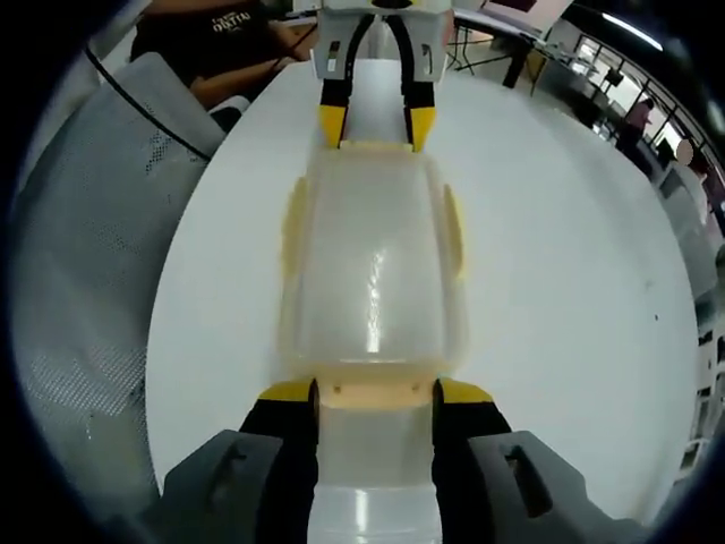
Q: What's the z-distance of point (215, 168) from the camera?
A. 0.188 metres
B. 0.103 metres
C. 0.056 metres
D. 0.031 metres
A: A
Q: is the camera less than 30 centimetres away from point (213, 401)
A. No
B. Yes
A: B
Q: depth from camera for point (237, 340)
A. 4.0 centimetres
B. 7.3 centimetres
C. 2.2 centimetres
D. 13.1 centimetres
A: D
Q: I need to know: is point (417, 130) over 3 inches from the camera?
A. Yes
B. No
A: A
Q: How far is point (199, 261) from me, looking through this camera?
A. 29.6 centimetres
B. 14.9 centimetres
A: B
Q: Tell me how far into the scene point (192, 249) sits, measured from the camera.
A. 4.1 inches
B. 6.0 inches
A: B
